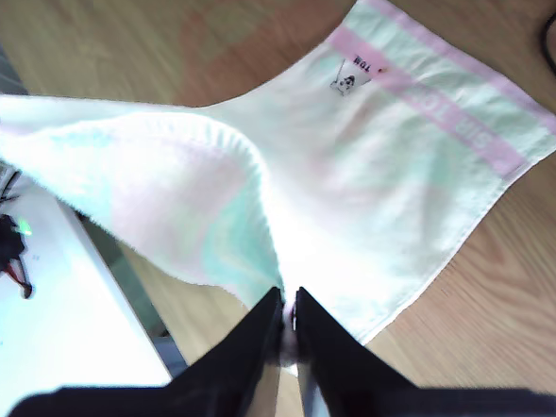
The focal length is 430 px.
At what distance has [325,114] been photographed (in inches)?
16.18

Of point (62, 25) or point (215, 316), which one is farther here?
point (62, 25)

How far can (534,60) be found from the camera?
0.357 metres

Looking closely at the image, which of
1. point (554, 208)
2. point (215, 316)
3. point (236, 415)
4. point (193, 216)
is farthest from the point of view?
point (215, 316)

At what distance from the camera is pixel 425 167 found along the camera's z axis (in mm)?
373

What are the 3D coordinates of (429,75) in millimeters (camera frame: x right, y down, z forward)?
(135, -120, 384)

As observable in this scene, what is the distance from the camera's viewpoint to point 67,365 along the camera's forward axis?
0.456 meters

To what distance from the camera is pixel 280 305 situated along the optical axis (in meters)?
0.115

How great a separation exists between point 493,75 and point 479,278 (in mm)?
173

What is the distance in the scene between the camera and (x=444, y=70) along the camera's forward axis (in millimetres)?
381

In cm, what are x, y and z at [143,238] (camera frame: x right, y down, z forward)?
(-5.8, 1.3, 18.4)

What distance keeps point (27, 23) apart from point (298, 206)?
455 millimetres

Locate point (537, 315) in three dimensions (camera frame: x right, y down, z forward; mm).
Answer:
(200, 83, 329)

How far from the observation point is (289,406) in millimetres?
381

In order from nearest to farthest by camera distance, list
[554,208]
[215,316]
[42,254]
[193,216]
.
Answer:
[193,216], [554,208], [215,316], [42,254]

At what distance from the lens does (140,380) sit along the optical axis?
42.9 cm

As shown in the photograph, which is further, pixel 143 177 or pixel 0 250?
pixel 0 250

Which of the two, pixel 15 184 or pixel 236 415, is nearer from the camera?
pixel 236 415

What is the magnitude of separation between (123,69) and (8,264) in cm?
25.9

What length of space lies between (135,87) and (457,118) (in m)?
0.345

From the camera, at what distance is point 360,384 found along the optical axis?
7.7cm

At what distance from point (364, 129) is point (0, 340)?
18.27 inches

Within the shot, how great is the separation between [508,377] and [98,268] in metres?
0.411
